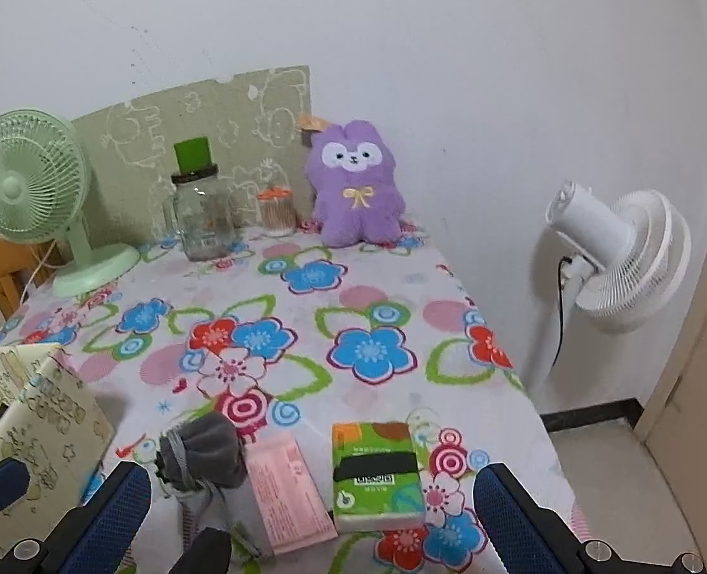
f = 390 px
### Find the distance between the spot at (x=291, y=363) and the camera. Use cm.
approximately 34.2 cm

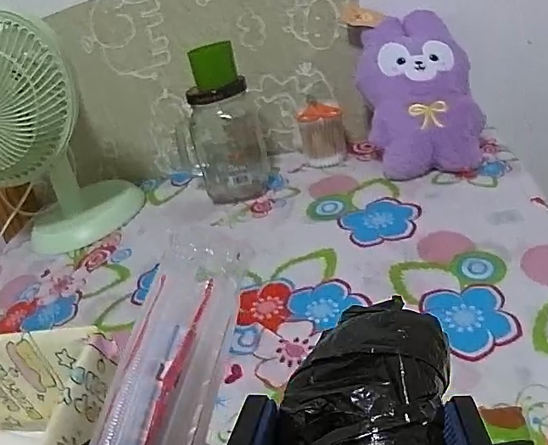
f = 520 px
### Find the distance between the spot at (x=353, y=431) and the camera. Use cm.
approximately 9.9 cm

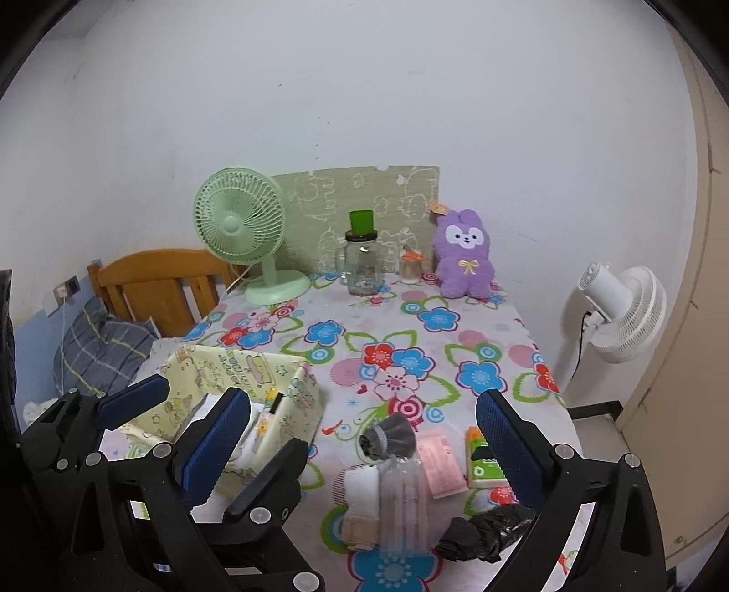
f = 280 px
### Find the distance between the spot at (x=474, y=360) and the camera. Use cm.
approximately 41.9 cm

